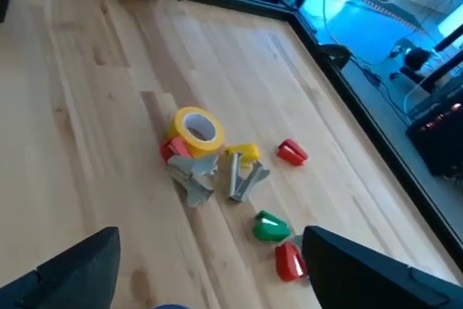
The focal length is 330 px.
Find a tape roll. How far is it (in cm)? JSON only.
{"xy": [196, 126], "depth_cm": 38.8}
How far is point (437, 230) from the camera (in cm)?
50.1
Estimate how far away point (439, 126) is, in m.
2.458
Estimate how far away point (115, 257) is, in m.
0.101
